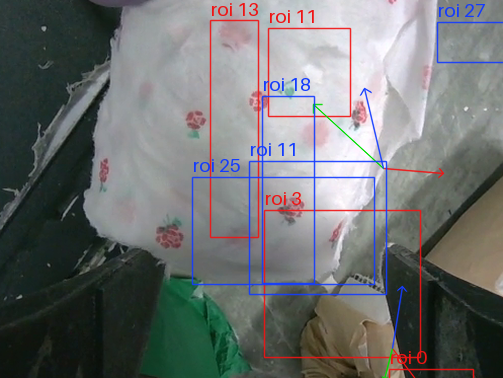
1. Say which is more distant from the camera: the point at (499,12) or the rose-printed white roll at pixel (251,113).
point at (499,12)
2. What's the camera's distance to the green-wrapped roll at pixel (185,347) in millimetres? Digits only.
191
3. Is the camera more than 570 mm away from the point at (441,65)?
nope
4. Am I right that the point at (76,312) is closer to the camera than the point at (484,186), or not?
yep
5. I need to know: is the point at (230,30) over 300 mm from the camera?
nope
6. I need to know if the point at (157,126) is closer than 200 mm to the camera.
yep
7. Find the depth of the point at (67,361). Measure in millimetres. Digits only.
89
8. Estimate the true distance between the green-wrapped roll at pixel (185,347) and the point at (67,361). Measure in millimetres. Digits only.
108
